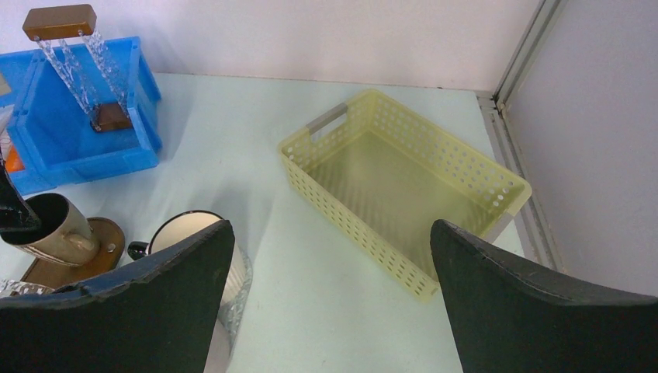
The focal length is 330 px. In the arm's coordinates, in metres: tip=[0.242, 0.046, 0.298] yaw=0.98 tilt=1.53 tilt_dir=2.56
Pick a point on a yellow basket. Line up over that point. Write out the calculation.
Yellow basket: pixel (403, 171)
Going straight down, the gripper lands at: (335, 356)
Gap right in the picture ≈ 0.113 m
Gap up in the picture ≈ 0.278 m
Picture right, in the arm's axes = (cos(yaw), sin(yaw)) = (cos(0.98), sin(0.98)) = (0.557, 0.830)
Picture up, in the arm's axes = (-sin(yaw), cos(yaw)) = (-0.830, 0.557)
Move = gap right × picture right + gap up × picture up = 0.113 × (0.557, 0.830) + 0.278 × (-0.830, 0.557) = (-0.168, 0.249) m
Target = tip + move = (0.242, 0.046) + (-0.168, 0.249) = (0.074, 0.295) m
Distance to move = √((-0.168)² + 0.249²) = 0.300 m
Lined up already (within 0.02 m)? 0.300 ≥ 0.02, so no
